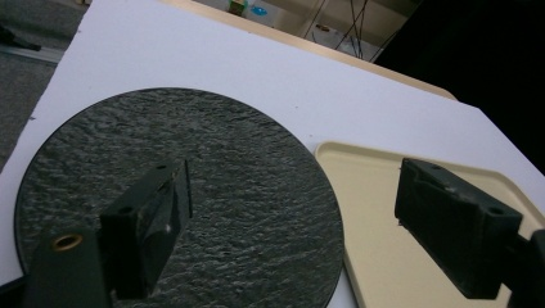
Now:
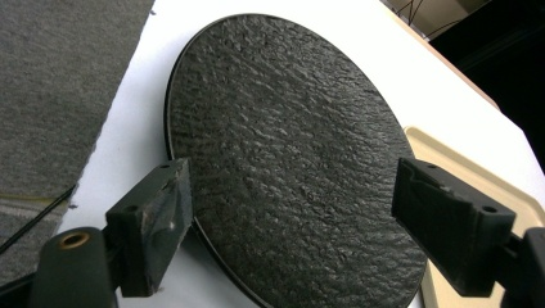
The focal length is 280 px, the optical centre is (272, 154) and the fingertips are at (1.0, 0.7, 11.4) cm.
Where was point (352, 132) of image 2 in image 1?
[253, 166]
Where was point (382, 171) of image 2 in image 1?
[290, 193]
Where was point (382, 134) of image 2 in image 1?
[286, 158]
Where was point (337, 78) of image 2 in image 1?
[230, 122]
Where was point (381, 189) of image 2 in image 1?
[289, 211]
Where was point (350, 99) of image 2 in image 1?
[247, 136]
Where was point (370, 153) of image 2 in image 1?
[276, 180]
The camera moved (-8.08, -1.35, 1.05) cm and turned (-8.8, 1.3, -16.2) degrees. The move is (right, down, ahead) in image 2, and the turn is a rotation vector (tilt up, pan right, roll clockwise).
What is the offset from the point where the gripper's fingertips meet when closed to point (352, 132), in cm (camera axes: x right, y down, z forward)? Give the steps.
Match in image 1: (253, 166)
Lens distortion: small
With the camera's turn undone = (253, 166) rotated by (8.8, -1.3, 16.2) degrees = (250, 117)
Shift in x = 250 − 352 = -102 px
Pixels from centre = 250 − 272 = -22 px
Depth = (focal length × move right − pixels from centre × move ahead) / shift = (280 × (-8.08) − (-22) × 1.05) / (-102) = (-2262.4 − (-23.1)) / (-102) = -2239.3 / (-102) = 22.0 cm
Right of the camera = (x − centre x) × depth / focal length = (352 − 272) × 22.0 / 280 = 6.3 cm
Down from the camera = (y − centre y) × depth / focal length = (132 − 154) × 22.0 / 280 = -1.7 cm
Offset = (right, down, depth) − fingertips = (6.3, -1.7, 22.0) − (1.0, 0.7, 11.4) = (5.3, -2.4, 10.6) cm
Would the fingertips close on that exact spot? no
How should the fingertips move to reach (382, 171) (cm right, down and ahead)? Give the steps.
Match in image 1: (290, 193)
Lens distortion: small
With the camera's turn undone = (290, 193) rotated by (8.8, -1.3, 16.2) degrees = (278, 153)
Shift in x = 278 − 382 = -104 px
Pixels from centre = 278 − 272 = 6 px
Depth = (focal length × move right − pixels from centre × move ahead) / shift = (280 × (-8.08) − 6 × 1.05) / (-104) = (-2262.4 − 6.3) / (-104) = -2268.7 / (-104) = 21.8 cm
Right of the camera = (x − centre x) × depth / focal length = (382 − 272) × 21.8 / 280 = 8.6 cm
Down from the camera = (y − centre y) × depth / focal length = (171 − 154) × 21.8 / 280 = 1.3 cm
Offset = (right, down, depth) − fingertips = (8.6, 1.3, 21.8) − (1.0, 0.7, 11.4) = (7.6, 0.6, 10.4) cm
Would the fingertips close on that exact spot? no
